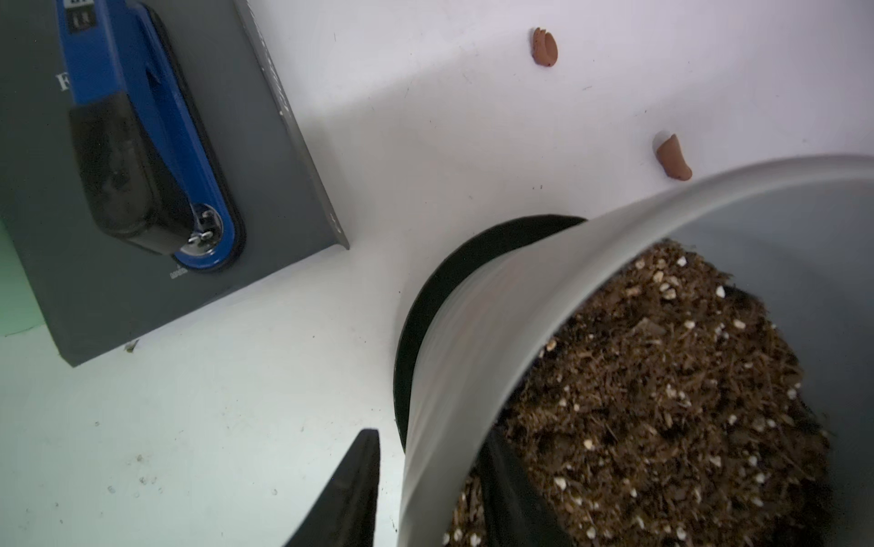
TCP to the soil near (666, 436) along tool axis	0.036 m
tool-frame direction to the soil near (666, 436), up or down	down
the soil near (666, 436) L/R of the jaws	right
